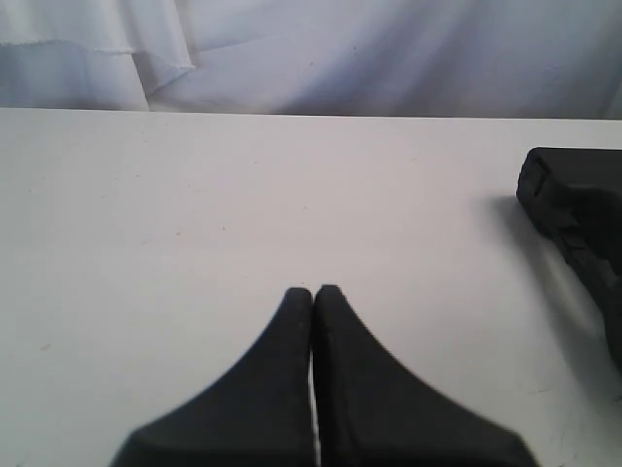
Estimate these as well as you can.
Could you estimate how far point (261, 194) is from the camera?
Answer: approx. 51.3 centimetres
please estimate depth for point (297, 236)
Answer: approx. 44.8 centimetres
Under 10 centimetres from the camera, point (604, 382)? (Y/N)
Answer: N
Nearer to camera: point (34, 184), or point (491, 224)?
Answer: point (491, 224)
